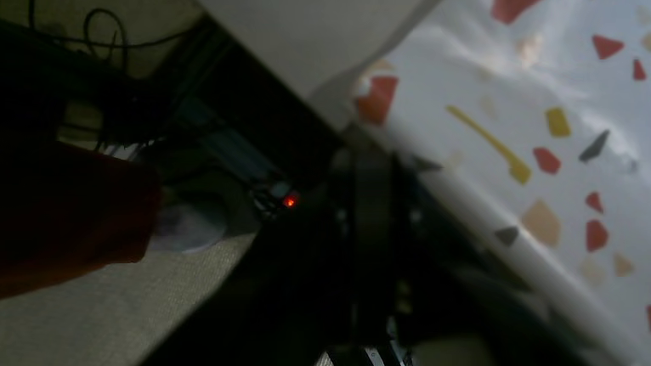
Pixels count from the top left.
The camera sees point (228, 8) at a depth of 151 mm.
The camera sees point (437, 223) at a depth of 88 mm.
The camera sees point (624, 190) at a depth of 131 mm.
